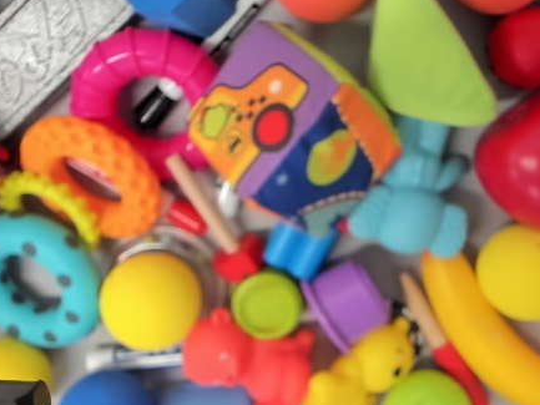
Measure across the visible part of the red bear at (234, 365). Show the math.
Physical size ~ 8.1 cm
Opposite edges: (183, 352), (306, 385)
Apparent size = sqrt((306 - 183)**2 + (385 - 352)**2) = 127 px
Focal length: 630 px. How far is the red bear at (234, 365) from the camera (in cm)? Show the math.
Distance = focal length * physical size / apparent size = 630 * 8.1 / 127 = 40.2 cm
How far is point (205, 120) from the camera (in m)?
0.338
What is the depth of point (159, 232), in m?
0.421
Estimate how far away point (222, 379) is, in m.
0.401
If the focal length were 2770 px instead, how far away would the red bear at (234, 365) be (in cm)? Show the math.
Distance = focal length * physical size / apparent size = 2770 * 8.1 / 127 = 176.7 cm
